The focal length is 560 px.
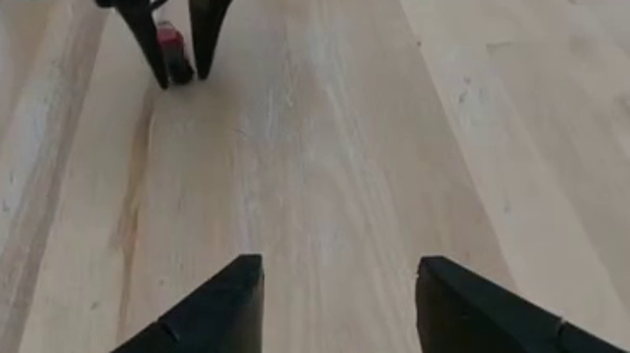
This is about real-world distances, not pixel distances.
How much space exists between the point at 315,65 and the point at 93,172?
16.4 centimetres

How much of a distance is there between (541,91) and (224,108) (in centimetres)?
20.5

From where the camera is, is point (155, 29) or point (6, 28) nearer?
point (155, 29)

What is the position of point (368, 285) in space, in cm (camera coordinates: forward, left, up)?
(26.9, -2.5, -5.2)

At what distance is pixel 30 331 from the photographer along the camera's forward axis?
0.249 meters

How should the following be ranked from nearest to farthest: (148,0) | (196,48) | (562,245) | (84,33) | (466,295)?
(466,295)
(562,245)
(148,0)
(196,48)
(84,33)

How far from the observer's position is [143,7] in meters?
0.335

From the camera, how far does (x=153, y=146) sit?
1.088ft

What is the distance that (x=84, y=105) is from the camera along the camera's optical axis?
0.358 meters

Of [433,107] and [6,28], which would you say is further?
[6,28]

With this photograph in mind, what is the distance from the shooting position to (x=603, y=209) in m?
0.302

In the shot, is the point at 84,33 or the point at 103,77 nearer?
the point at 103,77

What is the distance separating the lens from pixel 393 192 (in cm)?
30.9

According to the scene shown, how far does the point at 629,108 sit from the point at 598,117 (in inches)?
0.93

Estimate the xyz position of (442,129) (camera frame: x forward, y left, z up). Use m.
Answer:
(0.343, -0.077, 0.029)

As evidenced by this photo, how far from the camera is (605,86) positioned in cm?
37.2

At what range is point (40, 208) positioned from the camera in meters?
0.299

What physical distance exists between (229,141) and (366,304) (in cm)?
13.3

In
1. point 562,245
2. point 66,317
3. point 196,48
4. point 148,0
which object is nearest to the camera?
point 66,317

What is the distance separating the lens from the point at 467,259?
0.280 m

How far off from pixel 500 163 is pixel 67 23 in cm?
33.5

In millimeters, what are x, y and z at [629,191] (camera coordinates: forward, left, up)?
(311, -170, -8)

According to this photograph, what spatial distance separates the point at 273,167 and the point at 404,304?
0.110 m
